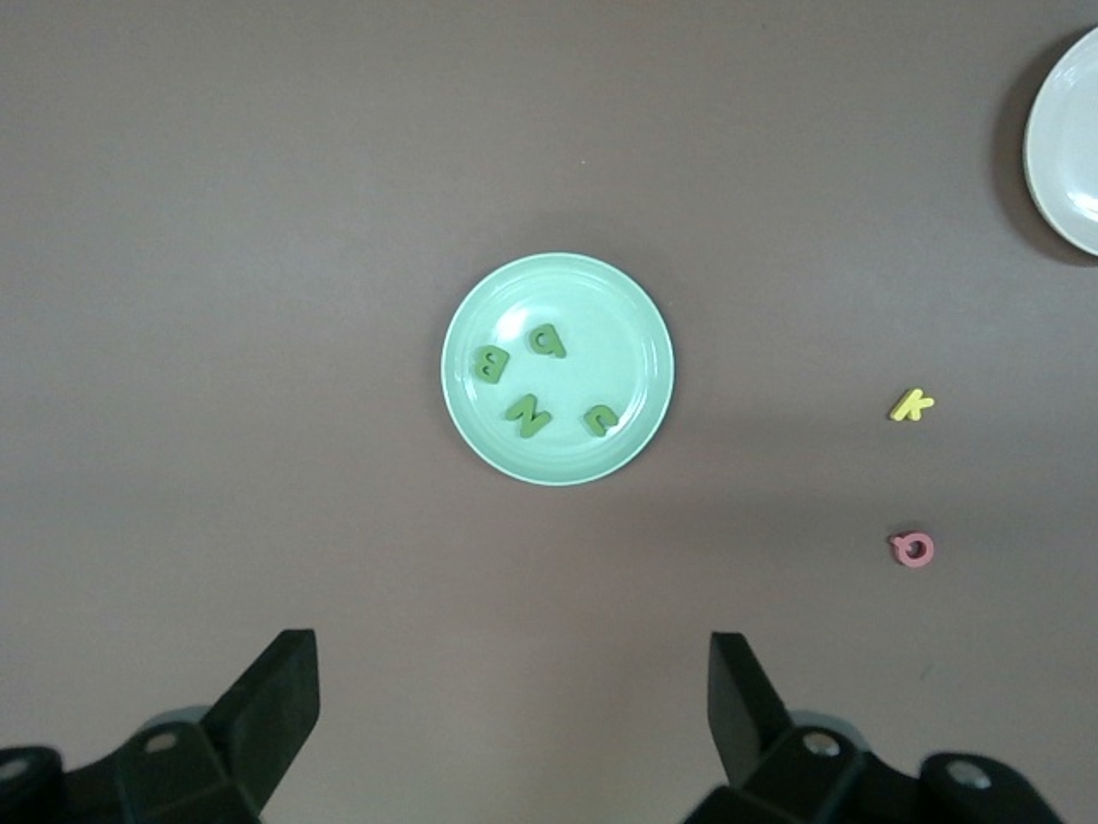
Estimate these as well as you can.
**Question:** Teleop here, how wide is the green plate so I can set the jaws?
**Answer:** 20.1 cm

